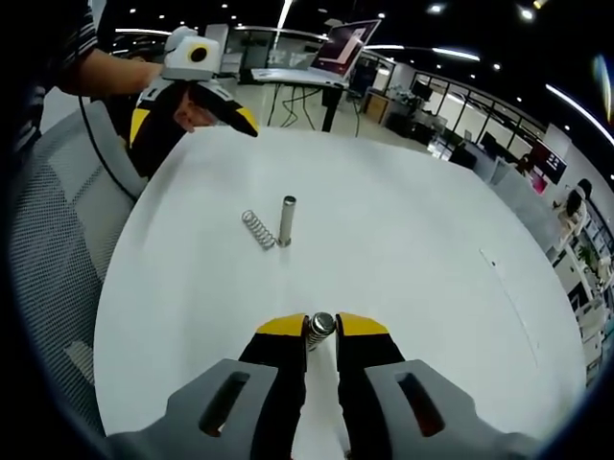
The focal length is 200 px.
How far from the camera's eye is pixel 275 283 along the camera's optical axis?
0.596 ft

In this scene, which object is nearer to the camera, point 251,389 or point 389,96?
point 251,389

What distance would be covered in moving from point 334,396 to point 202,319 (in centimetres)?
12.2

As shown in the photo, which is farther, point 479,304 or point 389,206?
point 389,206

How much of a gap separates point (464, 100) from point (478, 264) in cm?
592.5

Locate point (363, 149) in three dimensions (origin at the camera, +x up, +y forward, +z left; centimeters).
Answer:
(21.2, 51.2, -12.8)

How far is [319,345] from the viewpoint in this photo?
0.480 feet

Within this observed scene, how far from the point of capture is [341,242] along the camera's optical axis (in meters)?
0.24

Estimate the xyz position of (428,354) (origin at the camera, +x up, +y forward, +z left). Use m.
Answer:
(-0.125, 0.149, -0.111)

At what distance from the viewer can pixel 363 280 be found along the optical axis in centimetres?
20.4

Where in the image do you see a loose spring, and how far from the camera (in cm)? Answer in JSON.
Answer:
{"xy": [257, 228], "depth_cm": 22.0}

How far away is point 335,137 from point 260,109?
3145 mm

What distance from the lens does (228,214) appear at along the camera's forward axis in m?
0.23

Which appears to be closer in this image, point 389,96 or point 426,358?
point 426,358

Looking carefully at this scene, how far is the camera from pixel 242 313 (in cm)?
15.2

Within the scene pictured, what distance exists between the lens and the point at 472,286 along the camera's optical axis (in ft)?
0.75

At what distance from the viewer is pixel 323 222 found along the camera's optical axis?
257 mm

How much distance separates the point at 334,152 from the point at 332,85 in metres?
0.22
